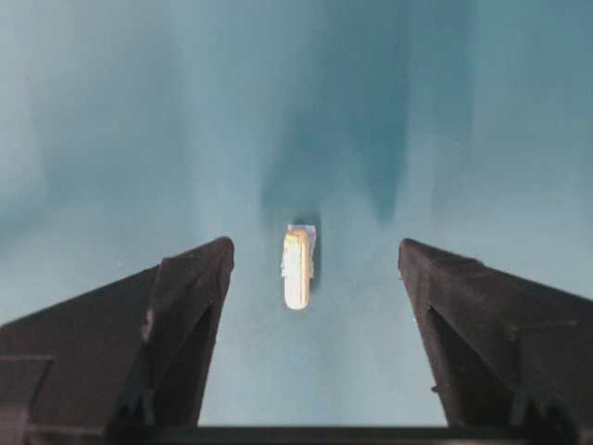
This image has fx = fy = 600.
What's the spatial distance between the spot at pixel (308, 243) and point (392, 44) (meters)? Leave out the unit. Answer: 0.053
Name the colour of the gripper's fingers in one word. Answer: Black
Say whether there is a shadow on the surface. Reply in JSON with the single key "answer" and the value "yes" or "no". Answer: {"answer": "yes"}
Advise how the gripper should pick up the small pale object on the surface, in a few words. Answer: Pinch it gently by its long sides.
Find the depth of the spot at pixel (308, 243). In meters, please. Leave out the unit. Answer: 0.156
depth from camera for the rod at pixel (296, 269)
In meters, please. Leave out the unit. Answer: 0.158
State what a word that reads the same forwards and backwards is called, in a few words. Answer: A palindrome
